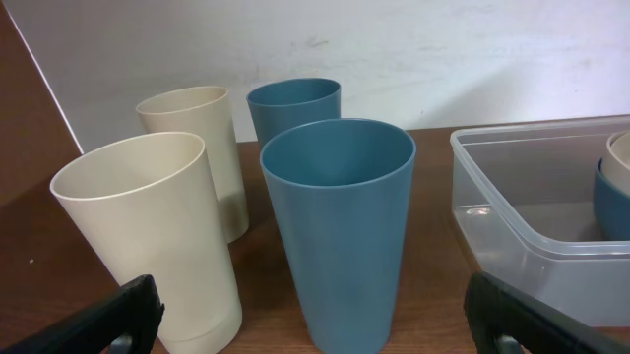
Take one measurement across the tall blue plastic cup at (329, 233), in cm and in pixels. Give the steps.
Real size ≈ 7.4 cm
Opposite edges: (280, 227), (402, 243)
Apparent size = √((402 - 280)² + (243 - 227)²) = 123 px
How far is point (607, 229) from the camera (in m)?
0.303
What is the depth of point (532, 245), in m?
0.213
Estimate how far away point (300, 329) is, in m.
0.273
